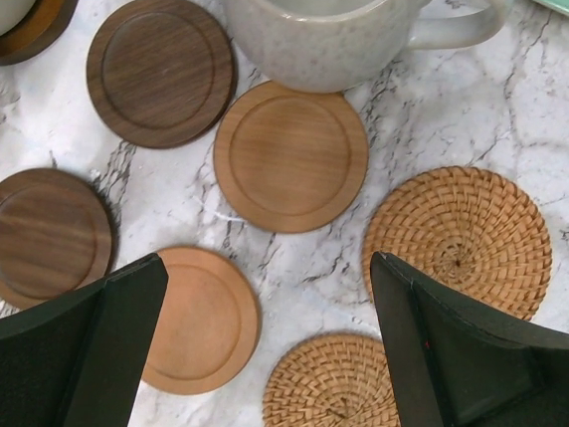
nearer the camera? the spot at pixel <485, 419> or the spot at pixel <289, 92> -> The spot at pixel <485, 419>
How far apart, point to point, are the spot at pixel <485, 419> and the spot at pixel <26, 250> (cm)? -> 25.8 centimetres
Depth to the spot at pixel <329, 147>, please. I need it in cm. -> 22.5 centimetres
I'd like the distance from the camera to the spot at pixel <403, 207>. I need it in cm. -> 22.4 centimetres
In three-dimensional space, how far apart are the spot at pixel <329, 147> and the spot at pixel <289, 92> (cm)? -> 3.9 centimetres
